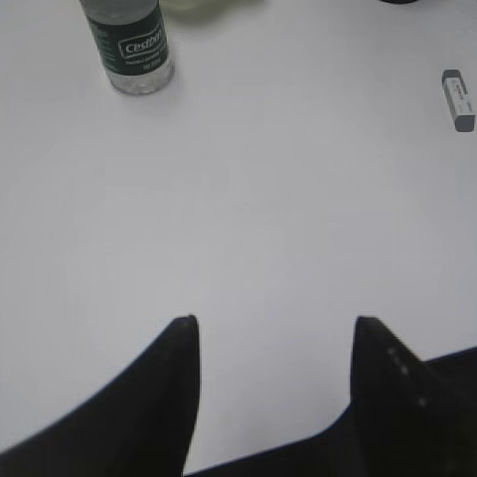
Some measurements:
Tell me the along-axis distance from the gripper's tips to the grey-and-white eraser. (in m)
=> Approx. 0.347 m
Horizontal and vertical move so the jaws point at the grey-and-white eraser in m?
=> Right 0.166 m and up 0.019 m
